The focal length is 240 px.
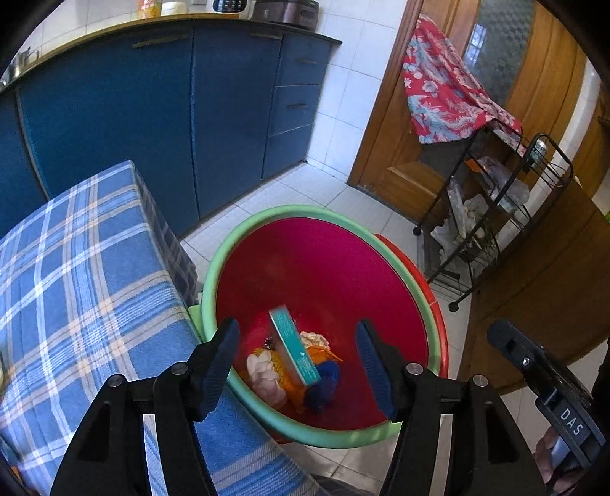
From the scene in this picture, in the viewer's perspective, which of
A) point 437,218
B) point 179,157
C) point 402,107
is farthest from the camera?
point 437,218

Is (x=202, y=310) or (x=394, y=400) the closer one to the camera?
(x=394, y=400)

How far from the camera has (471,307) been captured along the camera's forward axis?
898 millimetres

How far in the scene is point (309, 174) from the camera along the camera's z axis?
1285 millimetres

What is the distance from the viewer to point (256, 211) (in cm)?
102.4

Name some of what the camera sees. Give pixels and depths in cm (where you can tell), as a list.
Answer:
- blue scrap (324,385): 32.2 cm
- wooden door (400,153): 100.6 cm
- blue plaid cloth (84,275)
- teal box (294,345)

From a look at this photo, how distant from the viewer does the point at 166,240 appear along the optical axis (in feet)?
1.318

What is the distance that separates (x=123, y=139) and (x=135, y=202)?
0.397m

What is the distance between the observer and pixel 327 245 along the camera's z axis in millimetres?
302

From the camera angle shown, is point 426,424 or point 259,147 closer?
point 426,424

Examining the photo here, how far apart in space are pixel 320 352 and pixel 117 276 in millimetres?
317

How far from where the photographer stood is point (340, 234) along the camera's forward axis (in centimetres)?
29.0

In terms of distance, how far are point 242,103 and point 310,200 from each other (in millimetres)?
587

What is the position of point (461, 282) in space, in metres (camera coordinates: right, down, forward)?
(0.733, 0.100, 0.878)

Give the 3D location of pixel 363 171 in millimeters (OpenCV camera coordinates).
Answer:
(351, -487, 1191)

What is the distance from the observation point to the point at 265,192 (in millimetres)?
1116

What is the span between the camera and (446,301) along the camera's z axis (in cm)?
89.8

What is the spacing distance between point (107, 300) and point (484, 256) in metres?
1.263
